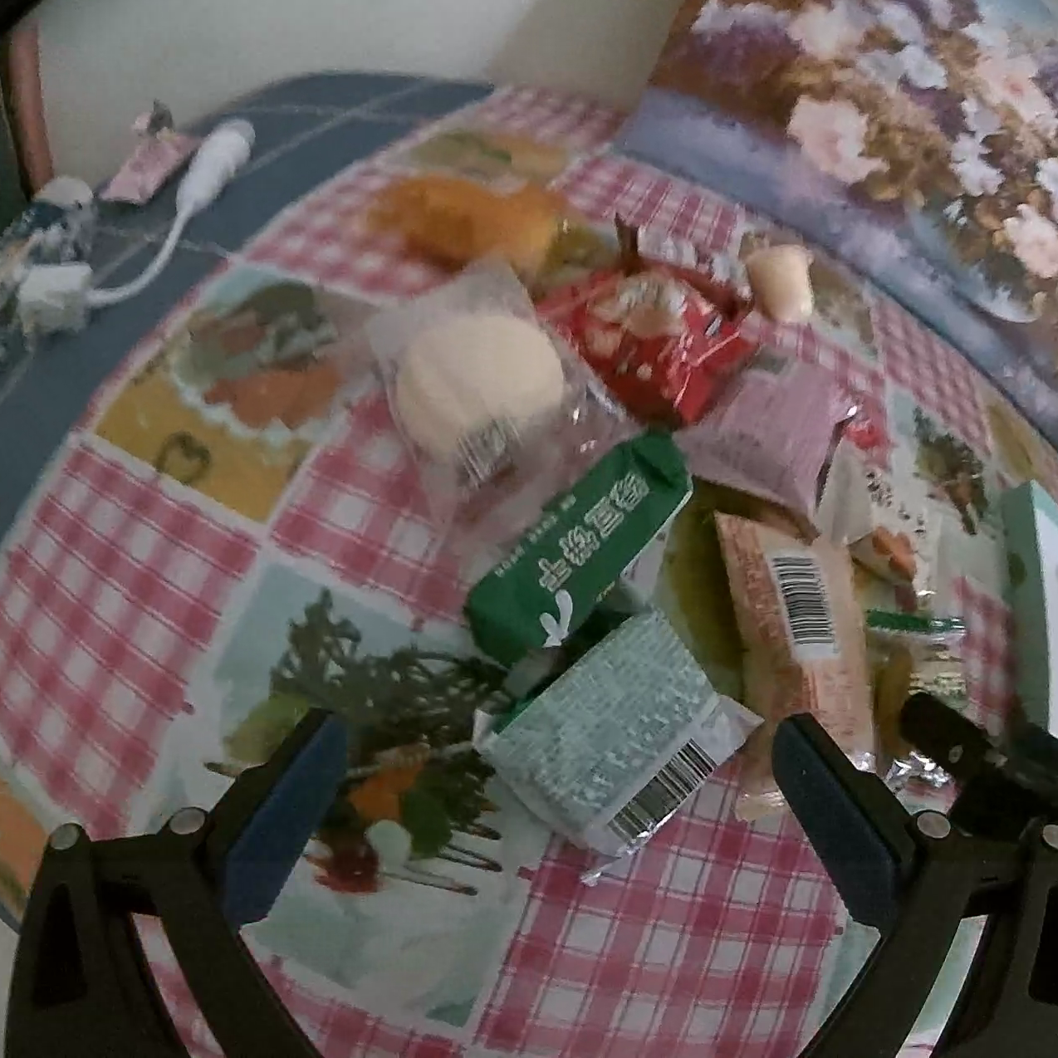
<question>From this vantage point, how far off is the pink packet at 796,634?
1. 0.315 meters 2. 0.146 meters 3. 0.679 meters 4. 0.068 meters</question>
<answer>2</answer>
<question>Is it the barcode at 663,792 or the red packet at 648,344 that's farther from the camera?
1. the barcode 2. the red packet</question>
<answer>2</answer>
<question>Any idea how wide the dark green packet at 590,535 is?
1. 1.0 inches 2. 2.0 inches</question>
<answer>1</answer>
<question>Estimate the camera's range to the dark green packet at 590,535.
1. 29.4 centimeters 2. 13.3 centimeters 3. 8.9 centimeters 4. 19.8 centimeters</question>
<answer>2</answer>
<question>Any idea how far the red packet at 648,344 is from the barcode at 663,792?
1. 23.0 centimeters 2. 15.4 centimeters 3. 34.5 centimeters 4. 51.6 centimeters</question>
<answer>2</answer>
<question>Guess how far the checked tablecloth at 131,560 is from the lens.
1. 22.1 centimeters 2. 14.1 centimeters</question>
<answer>2</answer>
